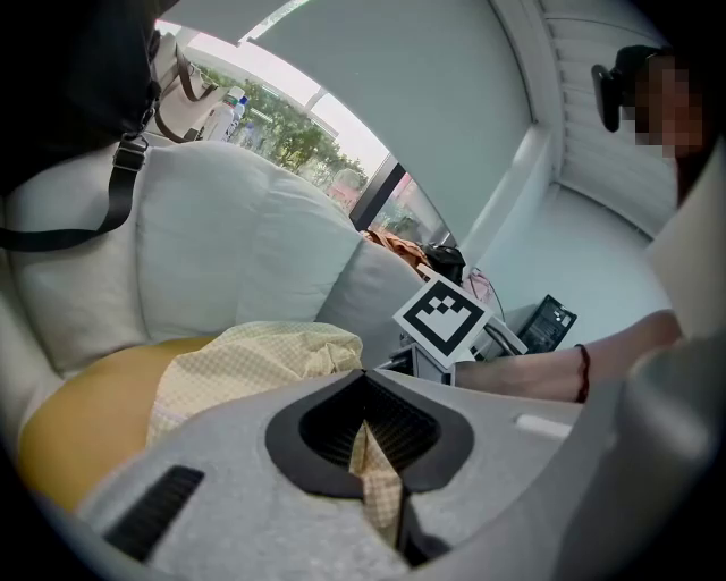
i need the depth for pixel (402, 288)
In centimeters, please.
35.5 cm
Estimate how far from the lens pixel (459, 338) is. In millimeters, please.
129 mm
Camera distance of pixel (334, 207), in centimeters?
38.4 cm
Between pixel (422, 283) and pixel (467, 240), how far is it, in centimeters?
128.7 cm
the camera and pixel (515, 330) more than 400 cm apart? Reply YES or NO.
NO
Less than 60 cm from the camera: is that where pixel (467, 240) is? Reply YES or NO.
NO
